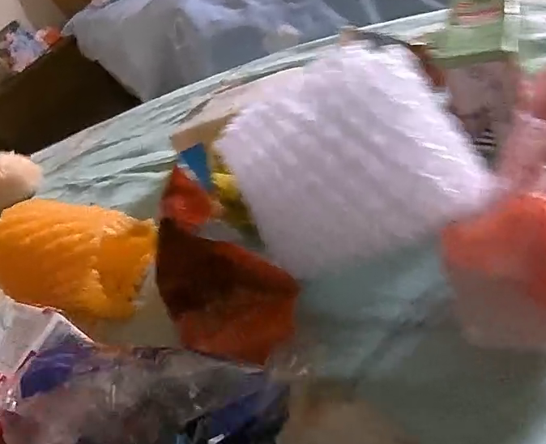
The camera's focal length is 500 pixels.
In the comparison between the surface at <128, 443> and the surface at <74, 95>, the closer to the camera is the surface at <128, 443>.
Straight-line distance, the surface at <67, 174> to the surface at <523, 183>: 41 centimeters.
Out of the surface at <67, 174> and the surface at <125, 339>, closest to the camera is the surface at <125, 339>.
The camera is separated from the surface at <198, 78> by 49 centimeters.
The camera sees the surface at <326, 416> at a depth of 14 centimeters.
The actual distance between the surface at <125, 339> and the surface at <74, 95> is close to 201 centimeters.
